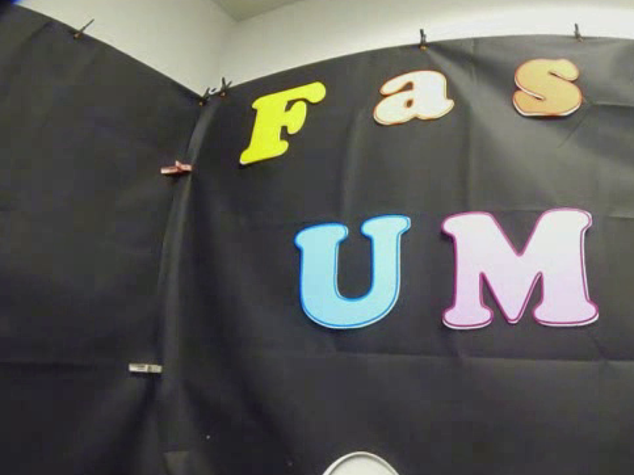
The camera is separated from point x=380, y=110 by 1.241m.
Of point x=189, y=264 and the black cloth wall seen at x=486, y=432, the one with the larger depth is point x=189, y=264.
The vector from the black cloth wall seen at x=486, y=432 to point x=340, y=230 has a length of 0.678m.
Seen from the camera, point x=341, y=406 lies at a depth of 0.970m.
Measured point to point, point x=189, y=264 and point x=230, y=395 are 0.482m apart.
